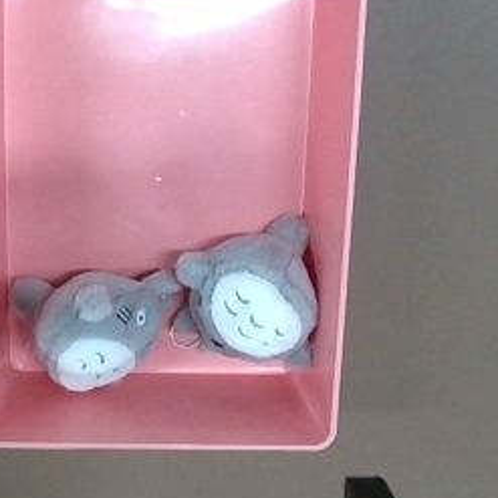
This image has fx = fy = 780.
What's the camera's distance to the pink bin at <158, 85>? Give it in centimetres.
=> 56.0 centimetres
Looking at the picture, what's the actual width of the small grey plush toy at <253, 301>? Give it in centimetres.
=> 8.2 centimetres
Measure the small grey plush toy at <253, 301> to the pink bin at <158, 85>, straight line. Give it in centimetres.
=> 16.7 centimetres
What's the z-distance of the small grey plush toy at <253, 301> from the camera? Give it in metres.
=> 0.519 metres
